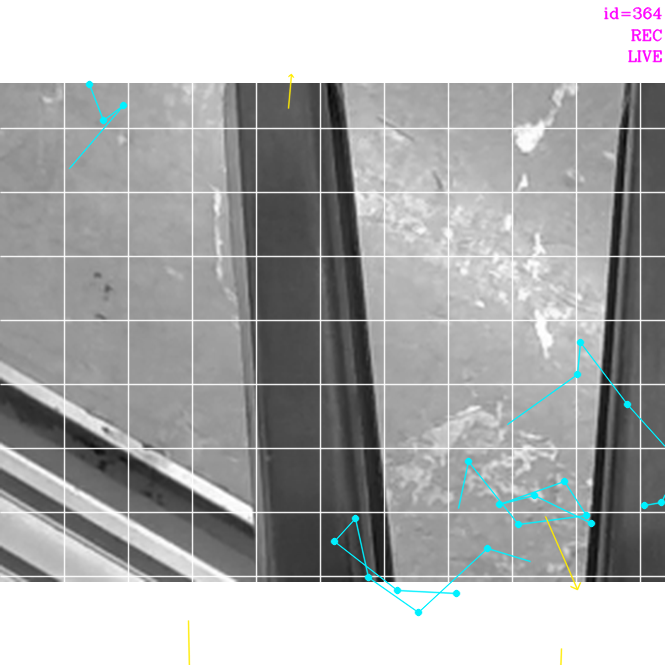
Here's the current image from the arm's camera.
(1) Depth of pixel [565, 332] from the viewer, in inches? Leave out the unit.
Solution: 8.1
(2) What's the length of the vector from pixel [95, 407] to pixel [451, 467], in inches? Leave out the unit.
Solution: 4.0
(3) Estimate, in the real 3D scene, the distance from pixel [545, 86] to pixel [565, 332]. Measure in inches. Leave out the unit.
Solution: 2.1
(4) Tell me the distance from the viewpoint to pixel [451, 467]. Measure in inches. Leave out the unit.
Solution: 9.2
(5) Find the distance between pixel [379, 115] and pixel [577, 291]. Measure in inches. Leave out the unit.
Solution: 2.3
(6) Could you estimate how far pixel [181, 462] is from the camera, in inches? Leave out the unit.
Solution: 10.6
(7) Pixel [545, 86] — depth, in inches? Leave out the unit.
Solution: 7.4
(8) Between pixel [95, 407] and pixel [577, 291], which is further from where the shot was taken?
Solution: pixel [95, 407]
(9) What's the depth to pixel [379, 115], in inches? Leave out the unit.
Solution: 8.0
